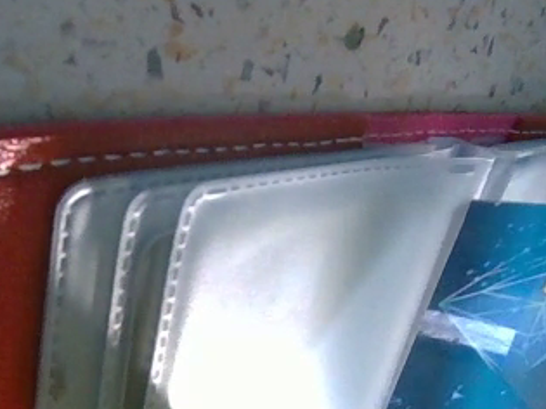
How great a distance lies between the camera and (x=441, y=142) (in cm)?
10.6

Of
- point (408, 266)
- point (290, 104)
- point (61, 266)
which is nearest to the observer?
point (61, 266)

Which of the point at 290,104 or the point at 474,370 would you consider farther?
the point at 474,370

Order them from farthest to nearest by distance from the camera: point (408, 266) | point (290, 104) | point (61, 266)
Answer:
point (408, 266)
point (290, 104)
point (61, 266)

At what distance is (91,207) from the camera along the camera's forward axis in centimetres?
6.4

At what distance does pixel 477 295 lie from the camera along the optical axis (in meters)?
0.12

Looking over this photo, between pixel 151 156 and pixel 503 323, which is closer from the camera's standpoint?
pixel 151 156

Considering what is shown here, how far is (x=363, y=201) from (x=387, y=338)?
31mm

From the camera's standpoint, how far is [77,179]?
0.06 m

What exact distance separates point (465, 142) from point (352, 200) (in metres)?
0.03

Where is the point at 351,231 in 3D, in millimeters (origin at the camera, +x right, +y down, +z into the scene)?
(10, 4, 94)

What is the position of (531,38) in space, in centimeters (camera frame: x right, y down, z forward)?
(4.4, -2.8, 12.2)

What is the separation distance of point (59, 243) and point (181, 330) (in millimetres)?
21

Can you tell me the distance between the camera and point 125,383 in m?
0.07

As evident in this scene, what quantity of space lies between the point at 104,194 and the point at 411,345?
0.239ft

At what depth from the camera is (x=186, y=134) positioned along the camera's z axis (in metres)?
0.07

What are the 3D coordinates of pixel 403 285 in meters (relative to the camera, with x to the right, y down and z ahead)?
(0.020, 0.013, 0.109)

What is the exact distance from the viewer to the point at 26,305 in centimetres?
6.4

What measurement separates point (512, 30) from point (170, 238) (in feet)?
0.24

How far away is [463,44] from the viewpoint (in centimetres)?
10.7

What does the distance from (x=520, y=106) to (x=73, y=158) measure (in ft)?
0.31

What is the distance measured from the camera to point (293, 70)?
8.3cm
